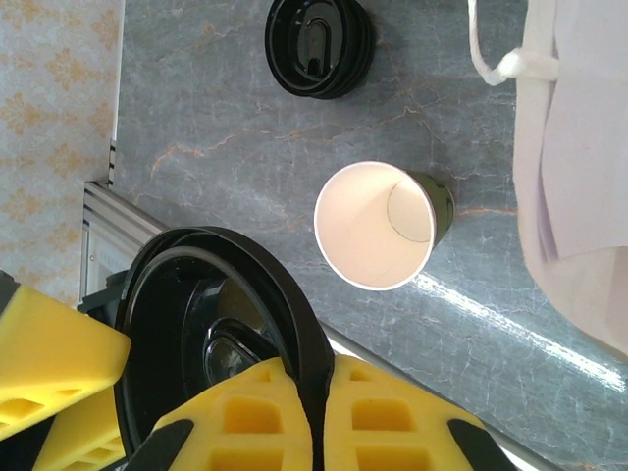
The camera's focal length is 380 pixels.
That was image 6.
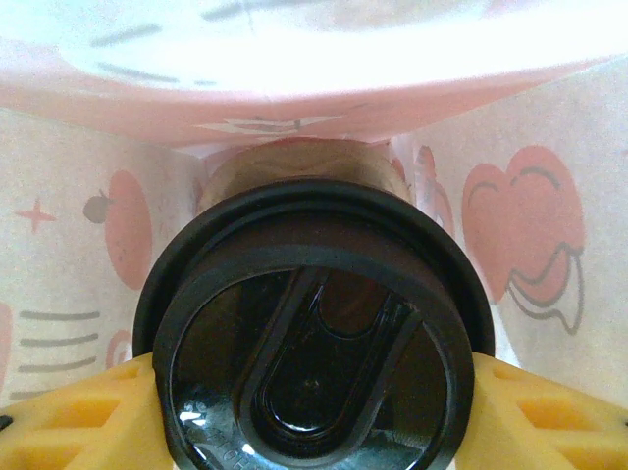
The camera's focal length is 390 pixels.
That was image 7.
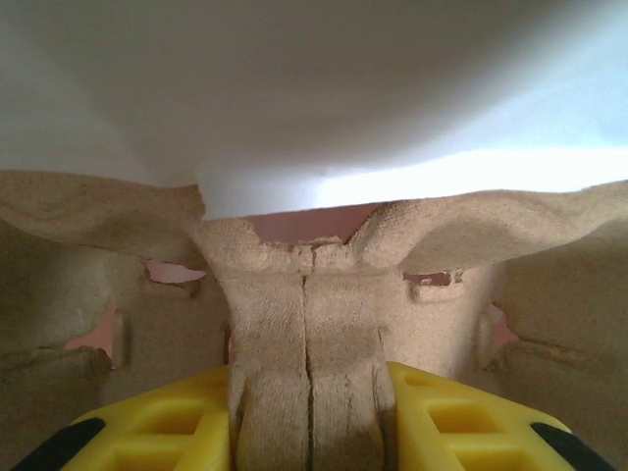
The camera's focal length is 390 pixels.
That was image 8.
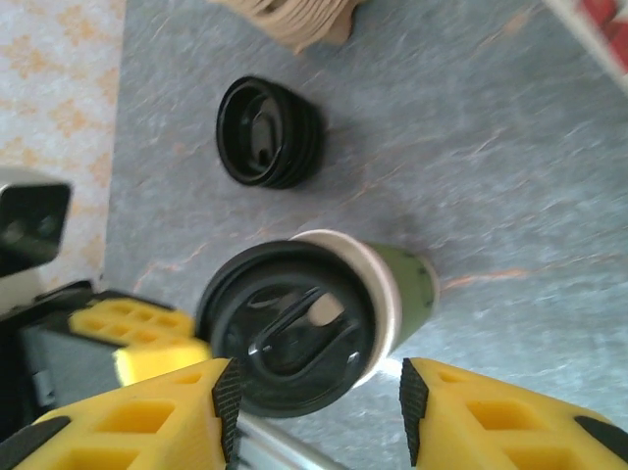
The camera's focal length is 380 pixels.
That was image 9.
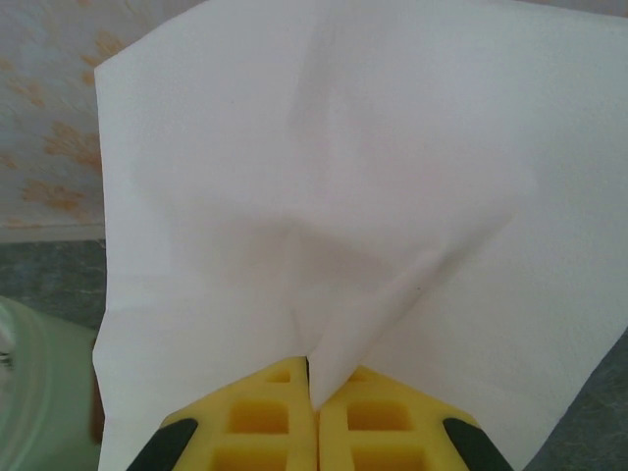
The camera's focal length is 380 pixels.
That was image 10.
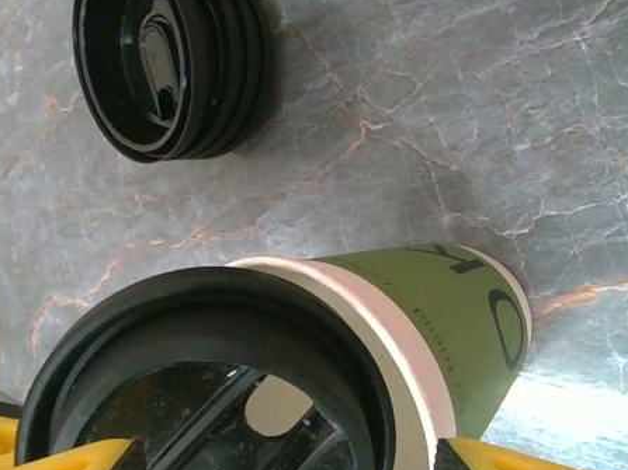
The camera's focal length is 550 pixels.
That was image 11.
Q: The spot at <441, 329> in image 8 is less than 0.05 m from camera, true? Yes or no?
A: no
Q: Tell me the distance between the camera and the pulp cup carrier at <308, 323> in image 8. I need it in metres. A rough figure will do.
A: approximately 0.07 m
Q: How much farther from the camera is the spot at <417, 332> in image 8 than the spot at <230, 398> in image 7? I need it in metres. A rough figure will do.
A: 0.03 m
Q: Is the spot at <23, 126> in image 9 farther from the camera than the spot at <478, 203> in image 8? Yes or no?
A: yes
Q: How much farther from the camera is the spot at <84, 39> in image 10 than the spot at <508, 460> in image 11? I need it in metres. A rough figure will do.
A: 0.13 m
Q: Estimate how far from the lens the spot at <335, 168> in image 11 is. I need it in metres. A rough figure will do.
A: approximately 0.25 m
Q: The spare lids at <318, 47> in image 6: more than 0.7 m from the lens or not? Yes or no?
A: no
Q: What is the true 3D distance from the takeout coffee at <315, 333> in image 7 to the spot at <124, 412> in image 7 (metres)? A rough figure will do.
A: approximately 0.04 m
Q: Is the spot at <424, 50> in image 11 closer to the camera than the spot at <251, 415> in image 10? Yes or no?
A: no
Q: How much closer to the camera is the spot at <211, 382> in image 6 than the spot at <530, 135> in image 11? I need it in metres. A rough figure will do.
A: 0.07 m
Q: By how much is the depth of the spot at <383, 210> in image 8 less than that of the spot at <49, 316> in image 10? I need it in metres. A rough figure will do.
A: 0.14 m
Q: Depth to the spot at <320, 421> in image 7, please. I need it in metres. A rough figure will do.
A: approximately 0.09 m
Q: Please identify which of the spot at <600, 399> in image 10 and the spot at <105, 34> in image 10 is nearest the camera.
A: the spot at <105, 34> in image 10
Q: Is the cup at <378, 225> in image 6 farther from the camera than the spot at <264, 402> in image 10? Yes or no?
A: yes
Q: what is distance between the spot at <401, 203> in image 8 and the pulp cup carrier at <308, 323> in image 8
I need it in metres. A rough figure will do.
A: approximately 0.03 m
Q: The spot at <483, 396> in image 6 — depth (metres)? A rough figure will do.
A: approximately 0.35 m
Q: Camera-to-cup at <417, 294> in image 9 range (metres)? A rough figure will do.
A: approximately 0.23 m
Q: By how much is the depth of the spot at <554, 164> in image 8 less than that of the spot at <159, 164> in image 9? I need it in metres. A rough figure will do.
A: 0.43 m
